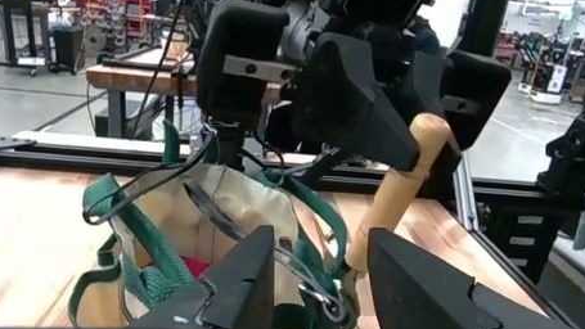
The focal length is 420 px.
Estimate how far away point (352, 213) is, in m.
0.623
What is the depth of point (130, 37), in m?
4.839
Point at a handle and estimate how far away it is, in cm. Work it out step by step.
Pixel: (431, 133)
Edge pixels: (381, 185), (412, 201)
Size in the image = √((412 - 381)² + (201 - 185)²) = 35 px
Actual size ≈ 1.6 cm
Distance = focal length · actual size / size in the image = 420 · 1.6 / 35 = 19.2 cm
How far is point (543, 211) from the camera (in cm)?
71.7
